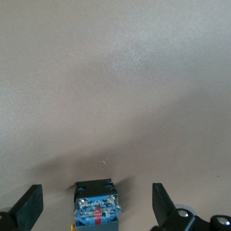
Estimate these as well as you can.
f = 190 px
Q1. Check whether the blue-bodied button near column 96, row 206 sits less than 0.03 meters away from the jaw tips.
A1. Yes.

